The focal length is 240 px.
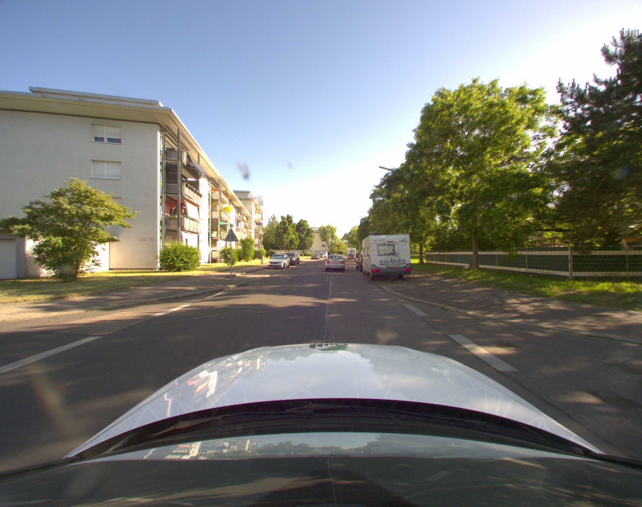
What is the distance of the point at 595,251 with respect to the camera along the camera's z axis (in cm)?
1141

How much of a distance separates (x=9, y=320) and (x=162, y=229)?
15262 millimetres

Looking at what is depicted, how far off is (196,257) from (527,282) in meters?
19.6

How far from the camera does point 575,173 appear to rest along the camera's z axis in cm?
886

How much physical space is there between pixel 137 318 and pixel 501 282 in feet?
41.7

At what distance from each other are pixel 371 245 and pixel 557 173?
800 cm

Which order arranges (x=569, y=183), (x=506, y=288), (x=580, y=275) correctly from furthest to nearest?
(x=580, y=275), (x=506, y=288), (x=569, y=183)

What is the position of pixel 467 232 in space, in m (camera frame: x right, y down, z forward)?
(7.65, -1.04, 12.91)

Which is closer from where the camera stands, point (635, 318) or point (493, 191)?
point (635, 318)

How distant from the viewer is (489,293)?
8.29m

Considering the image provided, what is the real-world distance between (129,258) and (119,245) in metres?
1.19

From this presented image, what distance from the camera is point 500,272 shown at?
532 inches

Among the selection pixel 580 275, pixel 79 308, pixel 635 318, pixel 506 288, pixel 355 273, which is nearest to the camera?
pixel 635 318

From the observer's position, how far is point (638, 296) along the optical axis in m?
6.74

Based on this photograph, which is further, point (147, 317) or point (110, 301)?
point (110, 301)

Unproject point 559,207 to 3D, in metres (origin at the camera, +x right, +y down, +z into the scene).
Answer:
(8.06, -1.53, 8.27)

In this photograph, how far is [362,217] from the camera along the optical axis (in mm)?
50434

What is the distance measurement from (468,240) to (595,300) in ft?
41.6

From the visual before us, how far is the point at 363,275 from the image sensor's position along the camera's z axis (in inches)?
681

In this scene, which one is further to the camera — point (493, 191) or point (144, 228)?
point (144, 228)

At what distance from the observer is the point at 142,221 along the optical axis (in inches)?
749

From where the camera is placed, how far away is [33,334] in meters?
4.80

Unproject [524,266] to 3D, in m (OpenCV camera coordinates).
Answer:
(11.85, 0.87, 14.30)
